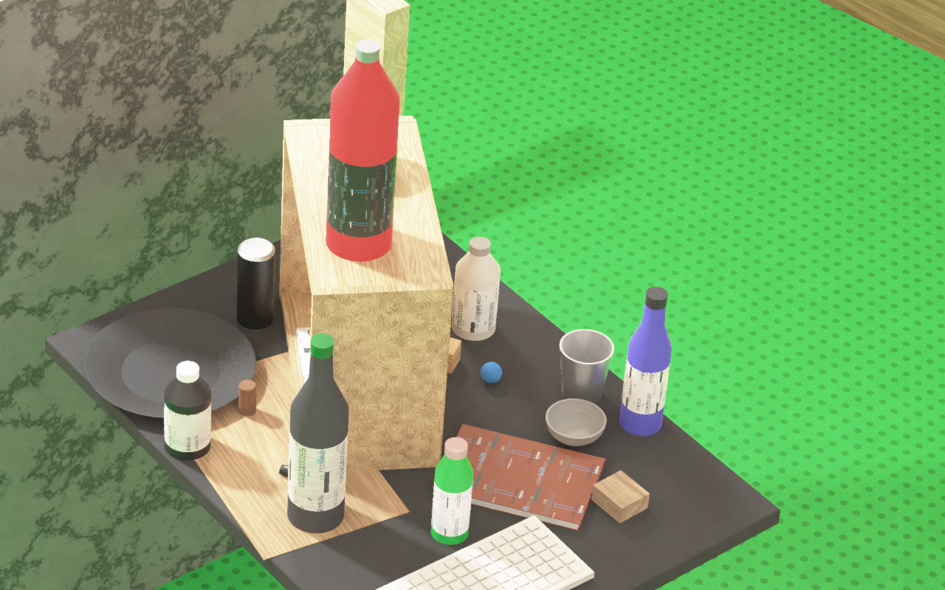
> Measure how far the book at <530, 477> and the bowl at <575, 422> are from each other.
Best guess: 0.14 m.
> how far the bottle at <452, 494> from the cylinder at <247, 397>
Estimated: 0.37 m.
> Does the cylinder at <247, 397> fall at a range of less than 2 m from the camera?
No
